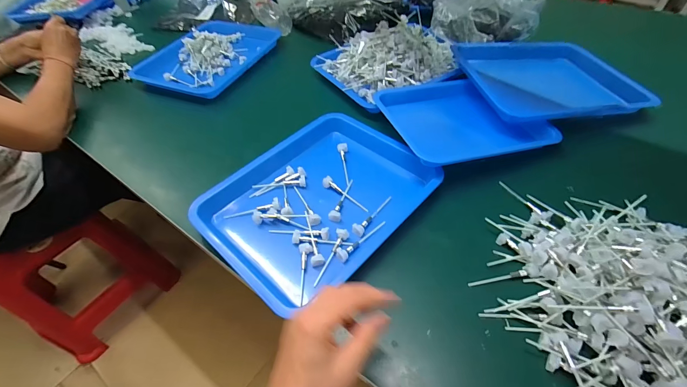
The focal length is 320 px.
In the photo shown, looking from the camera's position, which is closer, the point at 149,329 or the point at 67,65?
the point at 67,65

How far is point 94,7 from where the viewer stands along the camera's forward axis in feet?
3.708

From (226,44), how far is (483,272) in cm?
85.0

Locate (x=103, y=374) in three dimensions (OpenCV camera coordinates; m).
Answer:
(-0.797, 0.600, 1.065)

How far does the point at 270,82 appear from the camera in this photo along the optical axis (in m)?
0.835

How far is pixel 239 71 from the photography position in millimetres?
813

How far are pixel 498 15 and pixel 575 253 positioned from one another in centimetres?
62.6

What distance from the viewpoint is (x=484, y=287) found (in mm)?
407

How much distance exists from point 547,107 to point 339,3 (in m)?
0.614

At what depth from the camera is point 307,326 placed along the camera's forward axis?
0.250 metres

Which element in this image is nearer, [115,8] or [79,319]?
[79,319]

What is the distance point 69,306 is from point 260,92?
123.4 centimetres

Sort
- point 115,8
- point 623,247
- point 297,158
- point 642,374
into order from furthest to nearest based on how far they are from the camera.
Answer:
point 115,8, point 297,158, point 623,247, point 642,374

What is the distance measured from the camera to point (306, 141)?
59.7cm

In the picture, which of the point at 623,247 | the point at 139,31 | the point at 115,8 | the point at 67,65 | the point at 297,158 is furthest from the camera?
the point at 115,8

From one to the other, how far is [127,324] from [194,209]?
3.272 feet

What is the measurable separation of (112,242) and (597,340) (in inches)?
51.82

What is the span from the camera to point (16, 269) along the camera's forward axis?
0.864 metres

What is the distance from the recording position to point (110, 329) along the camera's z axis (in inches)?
44.68

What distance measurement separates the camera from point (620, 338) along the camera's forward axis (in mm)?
332

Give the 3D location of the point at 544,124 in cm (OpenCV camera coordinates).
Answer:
(35.6, -12.2, 56.9)

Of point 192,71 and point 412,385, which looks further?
point 192,71

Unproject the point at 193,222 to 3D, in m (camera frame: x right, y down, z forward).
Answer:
(-0.220, 0.042, 0.471)
